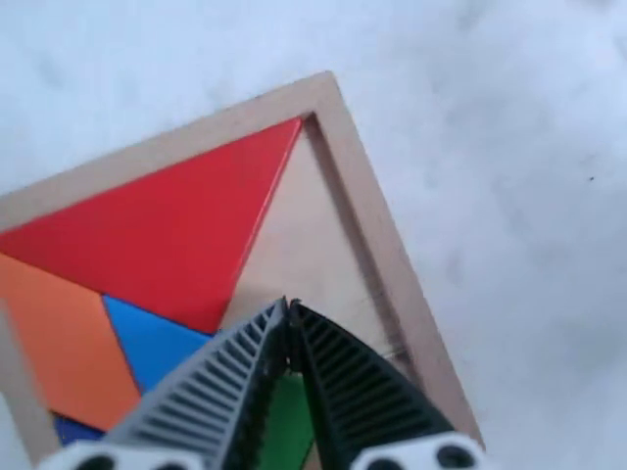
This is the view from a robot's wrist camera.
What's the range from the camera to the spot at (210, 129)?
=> 5 in
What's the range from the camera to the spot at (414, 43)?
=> 6 in
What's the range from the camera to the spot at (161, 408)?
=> 3 in
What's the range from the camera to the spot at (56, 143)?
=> 5 in
